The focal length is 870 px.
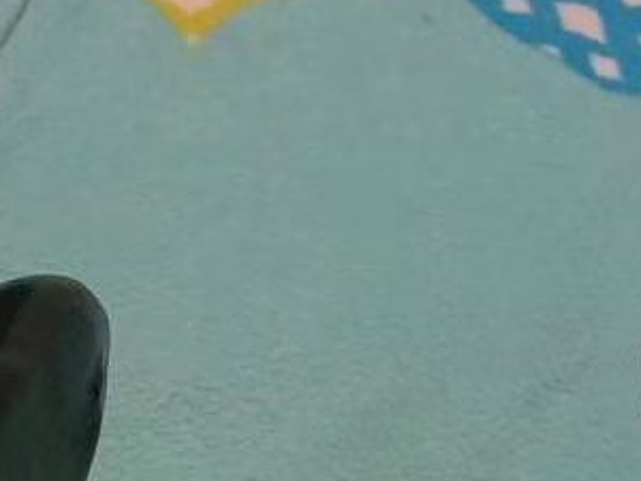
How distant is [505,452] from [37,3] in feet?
0.654

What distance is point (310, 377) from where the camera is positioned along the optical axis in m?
0.204

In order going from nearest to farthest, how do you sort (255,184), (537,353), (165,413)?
(165,413), (537,353), (255,184)

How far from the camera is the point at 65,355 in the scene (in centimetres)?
8.7

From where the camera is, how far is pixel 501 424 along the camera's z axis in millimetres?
202

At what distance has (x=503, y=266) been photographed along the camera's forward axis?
234 millimetres

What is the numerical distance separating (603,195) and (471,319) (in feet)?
0.218

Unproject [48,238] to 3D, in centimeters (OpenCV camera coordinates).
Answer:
(-6.9, 0.0, 21.9)

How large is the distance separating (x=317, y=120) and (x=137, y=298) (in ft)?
0.272

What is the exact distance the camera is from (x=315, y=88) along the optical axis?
0.890 feet

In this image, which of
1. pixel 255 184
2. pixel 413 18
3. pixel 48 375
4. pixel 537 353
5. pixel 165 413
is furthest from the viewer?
pixel 413 18

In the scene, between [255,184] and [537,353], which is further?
[255,184]

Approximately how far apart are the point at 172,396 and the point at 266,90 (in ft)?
0.362

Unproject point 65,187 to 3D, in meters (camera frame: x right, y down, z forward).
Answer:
(-0.068, -0.014, 0.232)

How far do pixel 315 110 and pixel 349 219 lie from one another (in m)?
0.044

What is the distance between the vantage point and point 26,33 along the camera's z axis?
0.884 ft

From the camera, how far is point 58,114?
249 mm

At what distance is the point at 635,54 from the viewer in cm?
30.5

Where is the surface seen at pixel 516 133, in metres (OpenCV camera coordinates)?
(0.061, -0.033, 0.269)

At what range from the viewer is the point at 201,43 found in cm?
27.9

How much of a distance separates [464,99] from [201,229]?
3.94 inches

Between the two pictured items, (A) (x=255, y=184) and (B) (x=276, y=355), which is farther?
(A) (x=255, y=184)

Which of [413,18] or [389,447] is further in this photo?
[413,18]
